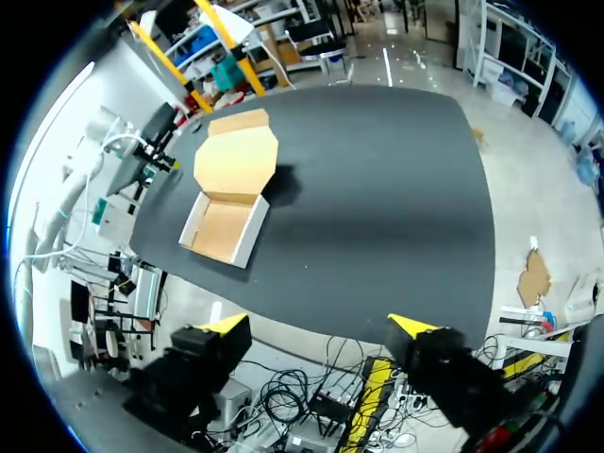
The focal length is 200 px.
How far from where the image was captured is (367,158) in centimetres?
38.3

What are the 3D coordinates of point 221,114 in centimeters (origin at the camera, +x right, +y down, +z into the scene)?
(-40.8, -55.1, 65.3)

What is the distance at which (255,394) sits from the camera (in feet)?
2.84

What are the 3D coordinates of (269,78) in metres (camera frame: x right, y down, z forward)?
(-0.621, -2.193, 1.930)

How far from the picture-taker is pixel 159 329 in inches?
52.07

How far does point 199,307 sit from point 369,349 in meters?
1.22

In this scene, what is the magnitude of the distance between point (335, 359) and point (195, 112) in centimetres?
396.6

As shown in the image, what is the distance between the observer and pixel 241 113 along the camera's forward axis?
34.1cm

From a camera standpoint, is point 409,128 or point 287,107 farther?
point 287,107

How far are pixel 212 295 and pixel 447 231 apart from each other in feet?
4.70

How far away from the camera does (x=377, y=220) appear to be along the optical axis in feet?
1.10

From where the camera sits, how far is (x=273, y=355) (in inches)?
36.80

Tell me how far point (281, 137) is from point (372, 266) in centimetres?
40.4

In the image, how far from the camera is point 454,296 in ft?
0.85

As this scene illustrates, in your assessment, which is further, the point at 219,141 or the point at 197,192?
the point at 197,192

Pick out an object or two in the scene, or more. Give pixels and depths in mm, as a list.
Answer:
- box [231, 193]: 396 mm

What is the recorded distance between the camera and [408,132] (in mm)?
382

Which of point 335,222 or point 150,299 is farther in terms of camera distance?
point 150,299
